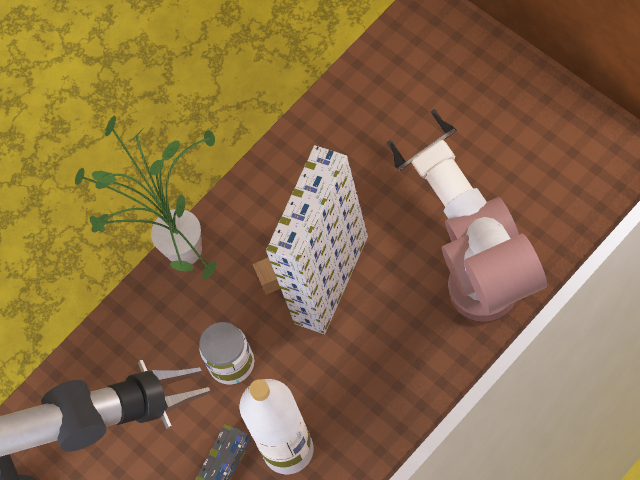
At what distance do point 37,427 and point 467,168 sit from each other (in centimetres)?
93.7

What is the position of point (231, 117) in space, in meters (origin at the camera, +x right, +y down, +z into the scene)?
(-0.207, -0.286, 4.305)

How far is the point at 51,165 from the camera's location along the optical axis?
431.5 cm

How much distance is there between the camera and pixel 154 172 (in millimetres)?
3097

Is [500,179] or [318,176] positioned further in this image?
[500,179]

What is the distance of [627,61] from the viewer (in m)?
3.164

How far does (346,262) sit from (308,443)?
1.087 ft

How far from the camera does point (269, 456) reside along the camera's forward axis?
304.5 cm

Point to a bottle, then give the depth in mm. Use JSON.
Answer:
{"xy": [276, 426], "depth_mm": 2911}

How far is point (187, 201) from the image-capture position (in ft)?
13.877

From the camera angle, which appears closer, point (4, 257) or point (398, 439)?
point (398, 439)

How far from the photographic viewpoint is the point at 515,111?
131.90 inches

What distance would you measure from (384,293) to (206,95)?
124.3 cm

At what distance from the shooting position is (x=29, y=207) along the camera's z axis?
4277mm

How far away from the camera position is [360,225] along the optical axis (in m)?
3.213

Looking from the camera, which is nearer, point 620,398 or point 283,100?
point 620,398

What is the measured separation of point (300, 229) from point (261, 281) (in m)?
0.300

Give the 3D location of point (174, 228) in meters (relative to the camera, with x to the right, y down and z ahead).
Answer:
(-0.255, -0.020, 3.222)
